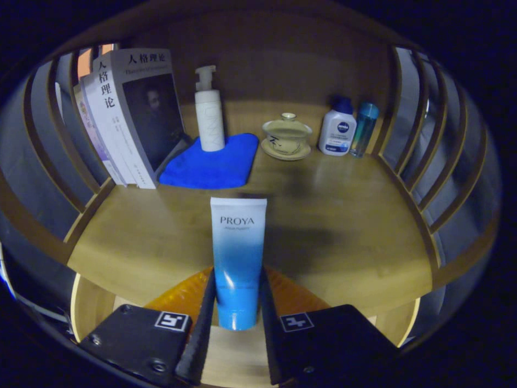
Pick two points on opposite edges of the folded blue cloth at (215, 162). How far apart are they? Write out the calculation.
Real span ≈ 13.6 cm
Opposite edges: (165, 167), (253, 159)
Span in pixels = √((253 - 165)² + (167 - 159)²) = 88 px
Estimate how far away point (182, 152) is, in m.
0.277
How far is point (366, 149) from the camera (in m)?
0.284
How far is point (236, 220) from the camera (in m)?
0.115
